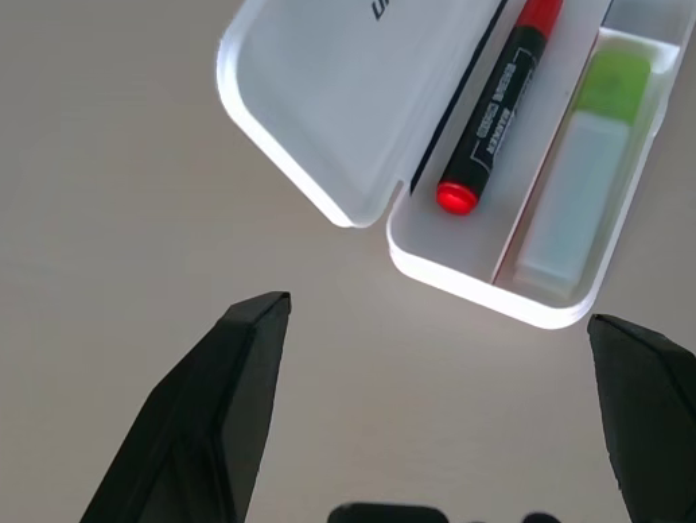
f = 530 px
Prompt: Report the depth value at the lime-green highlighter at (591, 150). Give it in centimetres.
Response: 22.7 cm

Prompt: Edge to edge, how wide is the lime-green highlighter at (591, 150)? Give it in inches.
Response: 1.0 in

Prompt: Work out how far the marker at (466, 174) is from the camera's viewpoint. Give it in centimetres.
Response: 21.7 cm

